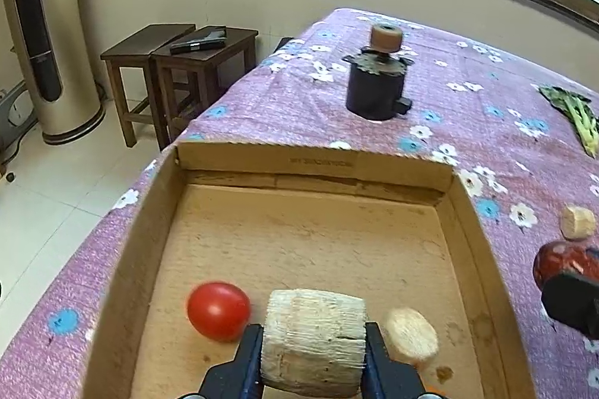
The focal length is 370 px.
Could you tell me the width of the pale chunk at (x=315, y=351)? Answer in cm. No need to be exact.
3
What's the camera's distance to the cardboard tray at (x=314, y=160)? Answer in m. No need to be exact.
0.25
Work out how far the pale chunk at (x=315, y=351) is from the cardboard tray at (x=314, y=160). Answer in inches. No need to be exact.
7
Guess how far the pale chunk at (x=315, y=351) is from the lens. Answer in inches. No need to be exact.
4
